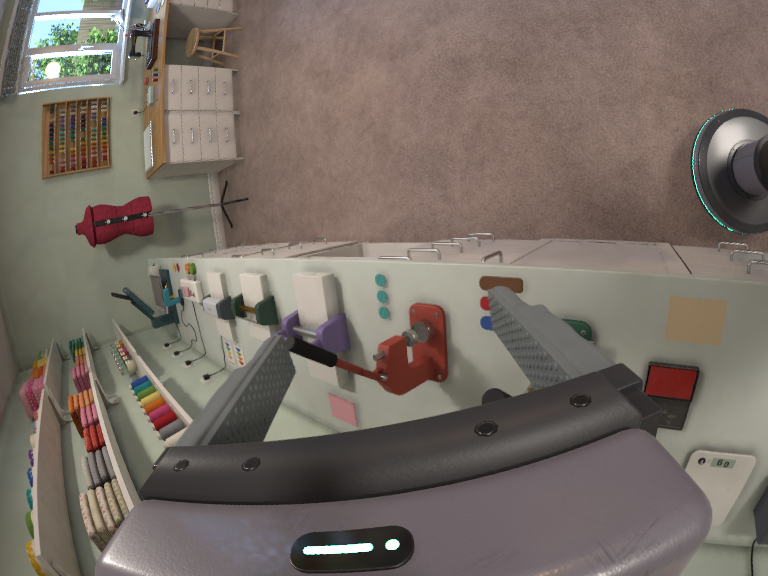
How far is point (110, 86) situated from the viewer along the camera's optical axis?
2.194 meters

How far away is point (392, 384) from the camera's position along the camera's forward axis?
0.734 m

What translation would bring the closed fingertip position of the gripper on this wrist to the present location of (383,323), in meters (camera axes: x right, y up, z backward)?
(-0.003, -0.073, -0.774)

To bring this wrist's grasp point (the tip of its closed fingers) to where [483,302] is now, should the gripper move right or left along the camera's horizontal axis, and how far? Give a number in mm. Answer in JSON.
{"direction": "right", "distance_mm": 214}

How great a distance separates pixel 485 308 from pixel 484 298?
2.3 cm

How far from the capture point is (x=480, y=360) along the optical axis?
78.6cm

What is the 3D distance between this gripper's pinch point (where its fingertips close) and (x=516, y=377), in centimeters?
64.8

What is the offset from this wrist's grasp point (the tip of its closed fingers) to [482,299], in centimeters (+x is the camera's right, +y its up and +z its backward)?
(21.2, -0.1, -55.9)

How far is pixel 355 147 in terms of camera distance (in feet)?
6.564

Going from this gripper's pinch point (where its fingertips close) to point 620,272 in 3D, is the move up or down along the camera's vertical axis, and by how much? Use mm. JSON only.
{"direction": "up", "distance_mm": 52}

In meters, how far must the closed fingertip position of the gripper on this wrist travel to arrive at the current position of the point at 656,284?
0.581

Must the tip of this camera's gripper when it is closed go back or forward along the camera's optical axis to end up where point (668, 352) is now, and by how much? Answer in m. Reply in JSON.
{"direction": "forward", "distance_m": 0.317}

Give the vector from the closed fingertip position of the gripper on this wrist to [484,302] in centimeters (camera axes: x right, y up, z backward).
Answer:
(21.6, -0.7, -55.7)

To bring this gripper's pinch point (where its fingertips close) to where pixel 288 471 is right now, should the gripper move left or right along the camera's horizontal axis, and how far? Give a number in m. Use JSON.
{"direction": "left", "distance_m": 0.021}

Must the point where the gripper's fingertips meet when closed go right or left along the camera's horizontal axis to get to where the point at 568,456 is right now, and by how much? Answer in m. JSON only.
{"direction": "right", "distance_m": 0.029}

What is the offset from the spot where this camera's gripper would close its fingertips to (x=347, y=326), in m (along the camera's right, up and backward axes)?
(-0.112, -0.092, -0.872)

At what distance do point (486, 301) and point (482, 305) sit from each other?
0.046ft

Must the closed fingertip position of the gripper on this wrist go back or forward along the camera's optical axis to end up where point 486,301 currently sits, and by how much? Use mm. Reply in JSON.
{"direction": "forward", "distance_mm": 554}

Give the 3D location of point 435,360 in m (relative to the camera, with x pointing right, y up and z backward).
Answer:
(0.127, -0.179, -0.852)

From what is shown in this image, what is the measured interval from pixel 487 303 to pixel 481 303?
1.5cm
